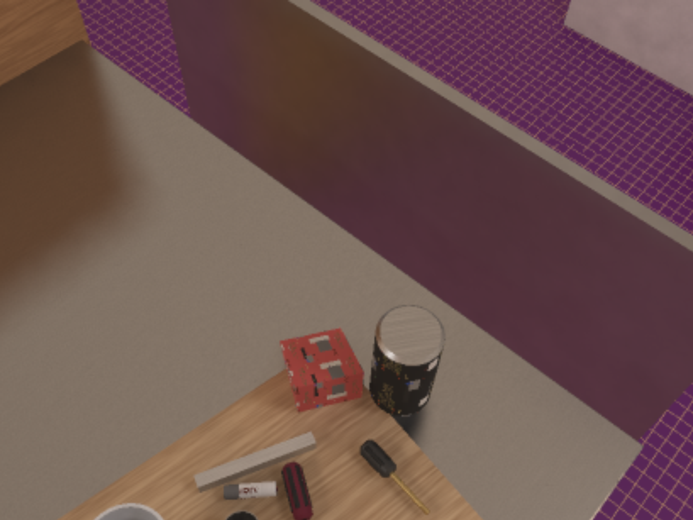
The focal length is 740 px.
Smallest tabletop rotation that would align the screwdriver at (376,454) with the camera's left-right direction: 50°
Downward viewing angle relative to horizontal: 54°
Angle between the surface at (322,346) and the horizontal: 33°
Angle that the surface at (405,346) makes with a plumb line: 90°
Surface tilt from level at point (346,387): 90°
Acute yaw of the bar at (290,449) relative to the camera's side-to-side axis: 22°
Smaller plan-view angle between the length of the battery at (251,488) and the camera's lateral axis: 4°
